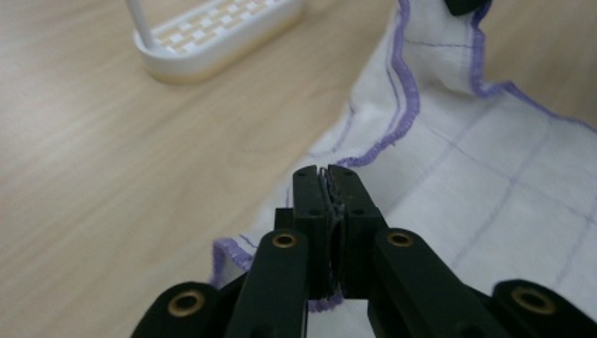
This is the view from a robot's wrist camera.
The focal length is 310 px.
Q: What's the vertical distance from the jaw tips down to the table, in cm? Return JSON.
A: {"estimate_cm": 6.7}
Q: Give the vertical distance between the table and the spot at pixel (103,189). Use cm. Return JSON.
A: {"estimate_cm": 0.0}
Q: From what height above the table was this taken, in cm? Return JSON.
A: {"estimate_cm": 16.6}
